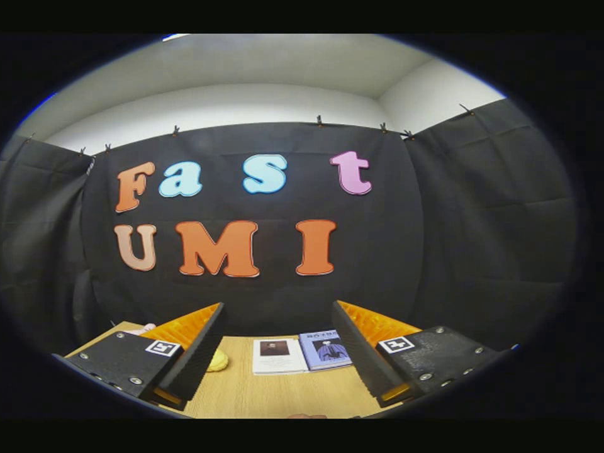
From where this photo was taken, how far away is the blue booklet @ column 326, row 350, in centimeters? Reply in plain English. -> The estimated depth of the blue booklet @ column 326, row 350 from the camera is 60 cm.
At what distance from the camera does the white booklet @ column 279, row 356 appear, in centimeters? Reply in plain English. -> The range from the camera to the white booklet @ column 279, row 356 is 63 cm.
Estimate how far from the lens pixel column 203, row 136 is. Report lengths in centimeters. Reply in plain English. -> Pixel column 203, row 136 appears at a camera distance of 87 cm.
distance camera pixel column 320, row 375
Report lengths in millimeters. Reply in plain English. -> The range from the camera to pixel column 320, row 375 is 506 mm.
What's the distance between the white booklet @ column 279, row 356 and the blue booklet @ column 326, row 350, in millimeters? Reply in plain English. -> The direct distance between the white booklet @ column 279, row 356 and the blue booklet @ column 326, row 350 works out to 186 mm.
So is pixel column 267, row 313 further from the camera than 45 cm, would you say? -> Yes.
